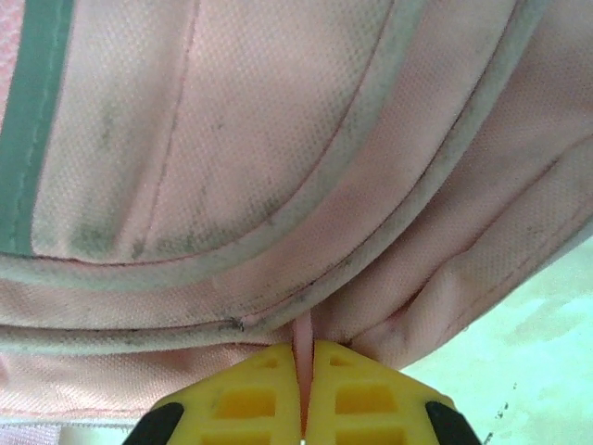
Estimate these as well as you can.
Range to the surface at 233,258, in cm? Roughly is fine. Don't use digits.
Seven centimetres.
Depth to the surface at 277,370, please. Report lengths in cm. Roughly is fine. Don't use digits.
Eight centimetres.
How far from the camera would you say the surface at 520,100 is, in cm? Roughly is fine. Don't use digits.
Eight centimetres.
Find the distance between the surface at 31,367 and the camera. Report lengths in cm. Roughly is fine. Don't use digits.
Nine centimetres.
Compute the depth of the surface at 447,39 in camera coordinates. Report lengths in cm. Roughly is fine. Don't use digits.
Six centimetres.
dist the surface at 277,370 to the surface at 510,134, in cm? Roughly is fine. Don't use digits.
Seven centimetres.
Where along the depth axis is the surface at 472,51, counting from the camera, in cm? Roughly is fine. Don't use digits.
Seven centimetres.
